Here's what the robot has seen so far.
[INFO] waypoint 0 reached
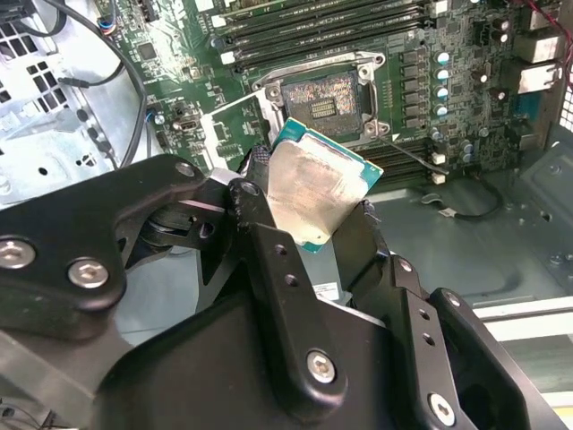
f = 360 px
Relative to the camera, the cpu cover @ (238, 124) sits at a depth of 29.8 centimetres.
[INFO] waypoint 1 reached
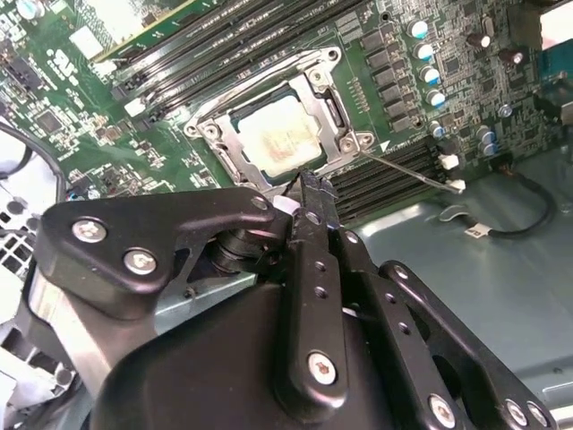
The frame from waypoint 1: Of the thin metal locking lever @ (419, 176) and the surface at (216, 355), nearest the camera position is the surface at (216, 355).
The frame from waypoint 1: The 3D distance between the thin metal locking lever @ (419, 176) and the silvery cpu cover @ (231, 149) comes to 12.4 centimetres.
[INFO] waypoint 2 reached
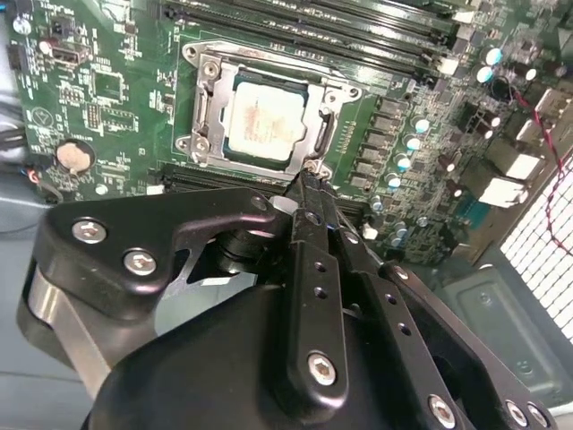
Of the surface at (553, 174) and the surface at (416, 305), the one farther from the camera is the surface at (553, 174).
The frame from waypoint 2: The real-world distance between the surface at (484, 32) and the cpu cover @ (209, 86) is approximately 15.3 centimetres.
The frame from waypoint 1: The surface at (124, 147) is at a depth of 22.5 centimetres.
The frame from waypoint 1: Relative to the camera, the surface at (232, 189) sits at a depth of 11.0 centimetres.
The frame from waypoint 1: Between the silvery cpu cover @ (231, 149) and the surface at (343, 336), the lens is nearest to the surface at (343, 336).
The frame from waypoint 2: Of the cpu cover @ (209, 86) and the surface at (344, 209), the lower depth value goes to the cpu cover @ (209, 86).
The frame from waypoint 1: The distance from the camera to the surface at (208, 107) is 20.9 centimetres.
